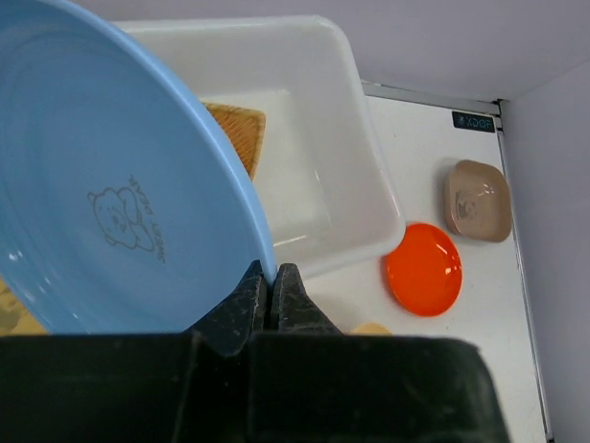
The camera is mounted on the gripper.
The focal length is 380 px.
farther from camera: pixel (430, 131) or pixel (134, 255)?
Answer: Pixel (430, 131).
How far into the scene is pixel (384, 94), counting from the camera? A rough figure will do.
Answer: 67 cm.
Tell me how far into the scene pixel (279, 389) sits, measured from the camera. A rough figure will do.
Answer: 3 cm.
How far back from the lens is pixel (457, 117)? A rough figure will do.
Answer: 72 cm.
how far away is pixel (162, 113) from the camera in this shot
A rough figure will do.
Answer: 14 cm.
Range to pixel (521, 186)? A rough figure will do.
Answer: 77 cm.
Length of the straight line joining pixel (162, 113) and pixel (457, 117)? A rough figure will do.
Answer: 70 cm.
